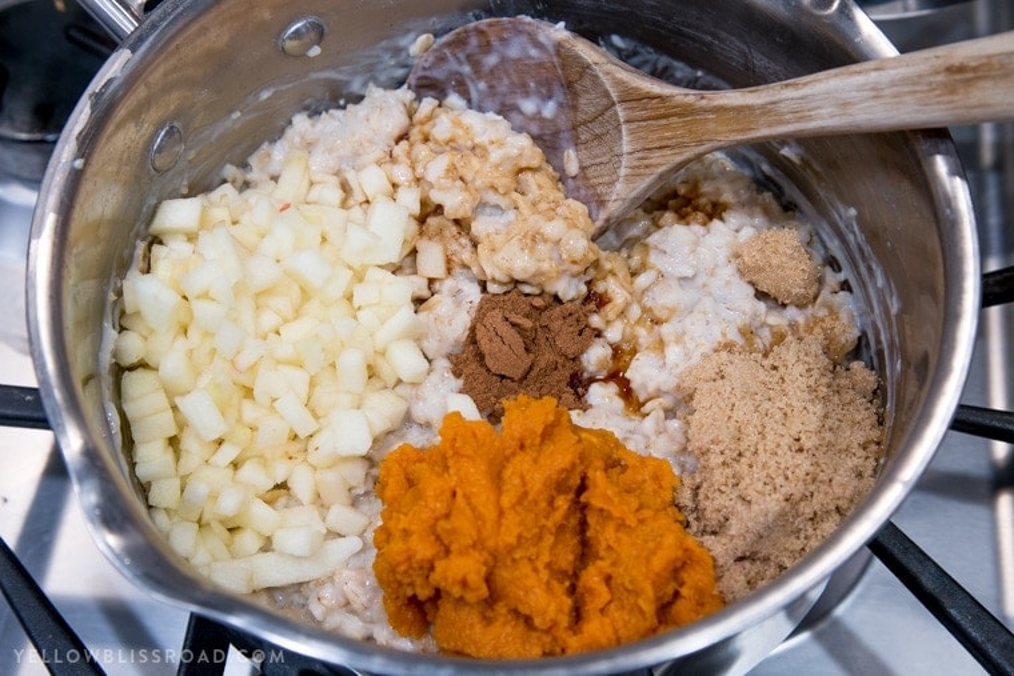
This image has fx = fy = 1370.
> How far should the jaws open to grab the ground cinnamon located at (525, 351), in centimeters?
3.3
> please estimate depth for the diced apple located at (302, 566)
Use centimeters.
29.3
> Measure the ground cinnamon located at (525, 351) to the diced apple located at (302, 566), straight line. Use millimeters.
69
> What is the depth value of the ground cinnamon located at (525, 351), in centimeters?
31.3
